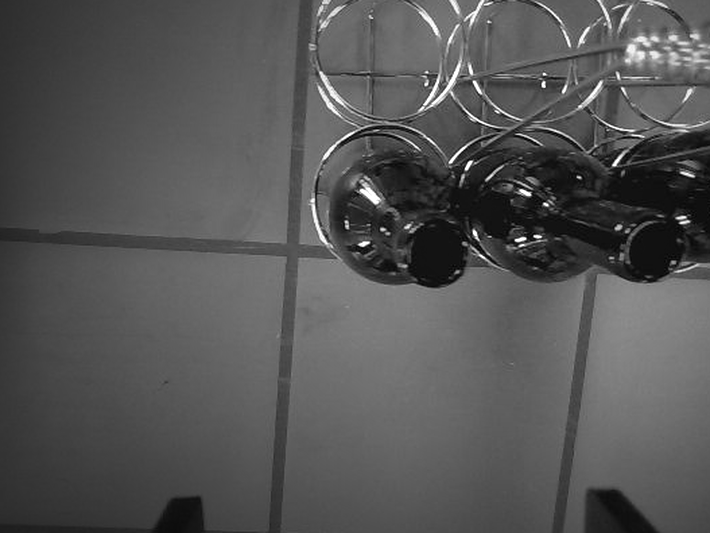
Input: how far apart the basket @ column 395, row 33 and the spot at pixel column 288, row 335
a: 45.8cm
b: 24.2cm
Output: b
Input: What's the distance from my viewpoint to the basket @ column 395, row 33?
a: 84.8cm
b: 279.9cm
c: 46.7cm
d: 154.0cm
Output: c
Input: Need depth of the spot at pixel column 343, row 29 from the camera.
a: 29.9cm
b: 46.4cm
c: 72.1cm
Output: b
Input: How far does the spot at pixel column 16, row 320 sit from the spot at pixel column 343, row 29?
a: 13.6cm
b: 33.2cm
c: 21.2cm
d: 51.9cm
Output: b
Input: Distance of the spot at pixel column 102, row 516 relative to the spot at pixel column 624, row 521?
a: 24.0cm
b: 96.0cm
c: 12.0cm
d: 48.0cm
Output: d
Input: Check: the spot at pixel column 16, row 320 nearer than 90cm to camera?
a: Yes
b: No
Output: a
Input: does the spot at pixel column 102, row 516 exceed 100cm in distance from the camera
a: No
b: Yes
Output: a
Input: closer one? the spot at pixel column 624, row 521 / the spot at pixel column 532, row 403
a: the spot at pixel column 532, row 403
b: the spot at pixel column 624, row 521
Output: b
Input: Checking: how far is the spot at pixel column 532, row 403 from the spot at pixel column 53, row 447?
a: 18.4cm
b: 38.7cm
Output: b
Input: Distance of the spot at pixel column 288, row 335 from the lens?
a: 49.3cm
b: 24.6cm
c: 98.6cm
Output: a
